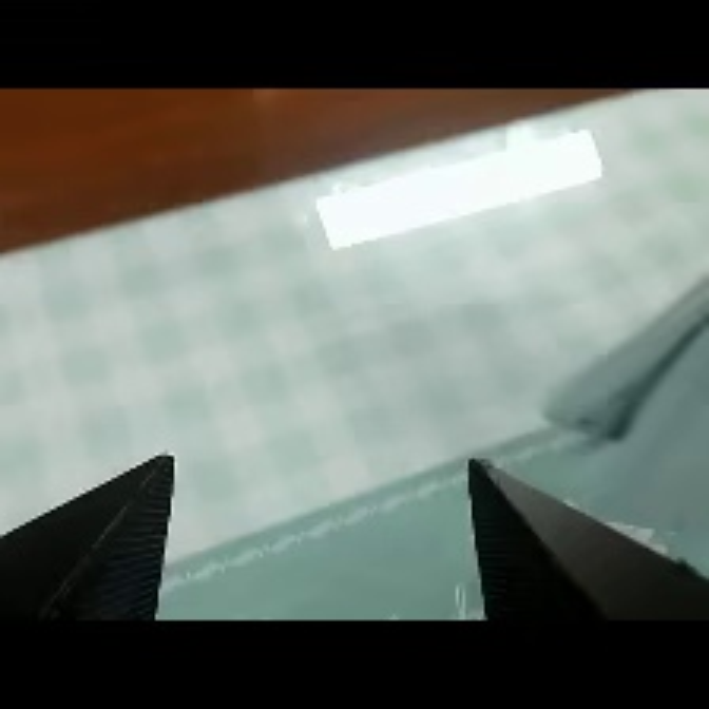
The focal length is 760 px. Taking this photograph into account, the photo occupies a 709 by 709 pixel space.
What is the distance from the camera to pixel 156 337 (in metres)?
0.750

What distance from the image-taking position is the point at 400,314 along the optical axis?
77.6 centimetres

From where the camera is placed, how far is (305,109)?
0.902 meters

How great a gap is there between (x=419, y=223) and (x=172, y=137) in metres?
0.300

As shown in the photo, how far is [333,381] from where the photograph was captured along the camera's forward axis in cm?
73.6

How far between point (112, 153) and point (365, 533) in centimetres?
51.2

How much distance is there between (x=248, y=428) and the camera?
0.708 meters

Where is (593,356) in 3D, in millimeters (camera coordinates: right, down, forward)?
(265, -11, 764)

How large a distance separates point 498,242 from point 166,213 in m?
0.362

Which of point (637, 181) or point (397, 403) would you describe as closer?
point (397, 403)

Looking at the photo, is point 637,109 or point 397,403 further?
point 637,109

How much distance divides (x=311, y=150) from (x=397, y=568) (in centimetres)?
48.3

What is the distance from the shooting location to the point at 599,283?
808 millimetres

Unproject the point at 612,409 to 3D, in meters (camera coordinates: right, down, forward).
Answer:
(0.274, 0.041, 0.736)

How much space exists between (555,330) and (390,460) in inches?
8.94

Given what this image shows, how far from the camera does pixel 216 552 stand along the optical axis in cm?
65.1

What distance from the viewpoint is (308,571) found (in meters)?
0.648

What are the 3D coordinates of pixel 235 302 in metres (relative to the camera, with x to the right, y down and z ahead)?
(-0.096, -0.066, 0.774)

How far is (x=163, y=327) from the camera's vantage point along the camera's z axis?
75.5 centimetres

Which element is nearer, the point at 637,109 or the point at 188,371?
the point at 188,371

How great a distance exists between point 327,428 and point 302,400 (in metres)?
0.038
